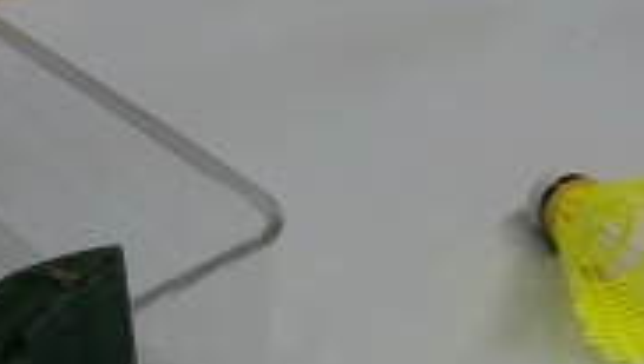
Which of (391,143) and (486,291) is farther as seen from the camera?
(391,143)

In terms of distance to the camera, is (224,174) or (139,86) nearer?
(224,174)

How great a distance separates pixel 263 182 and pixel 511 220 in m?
0.097

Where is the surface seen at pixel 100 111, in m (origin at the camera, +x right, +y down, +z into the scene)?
(-0.050, -0.016, 0.191)

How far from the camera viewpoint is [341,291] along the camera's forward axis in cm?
25.3

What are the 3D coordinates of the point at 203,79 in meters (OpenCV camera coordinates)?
(-0.052, -0.046, 0.371)

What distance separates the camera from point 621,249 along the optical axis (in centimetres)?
25.9

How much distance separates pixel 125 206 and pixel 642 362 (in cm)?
16.1

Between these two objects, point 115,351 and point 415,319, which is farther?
point 415,319

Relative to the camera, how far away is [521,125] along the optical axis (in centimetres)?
36.0

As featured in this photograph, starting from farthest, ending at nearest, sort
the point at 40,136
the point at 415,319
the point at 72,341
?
the point at 415,319 > the point at 40,136 > the point at 72,341

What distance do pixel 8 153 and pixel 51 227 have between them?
25 mm

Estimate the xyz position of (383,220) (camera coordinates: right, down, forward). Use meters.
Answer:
(0.024, 0.015, 0.288)

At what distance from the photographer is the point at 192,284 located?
136 millimetres

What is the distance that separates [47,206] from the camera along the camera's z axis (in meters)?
0.237

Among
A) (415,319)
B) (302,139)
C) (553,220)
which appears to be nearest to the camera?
(415,319)

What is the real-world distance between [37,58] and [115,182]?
0.036 meters

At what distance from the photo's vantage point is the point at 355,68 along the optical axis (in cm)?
39.4

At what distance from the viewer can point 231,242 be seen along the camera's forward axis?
0.552ft

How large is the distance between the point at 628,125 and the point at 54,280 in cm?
34.0

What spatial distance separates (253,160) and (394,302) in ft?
0.312

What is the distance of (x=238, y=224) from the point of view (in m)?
0.162

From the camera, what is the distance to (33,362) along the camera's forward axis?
0.074 meters
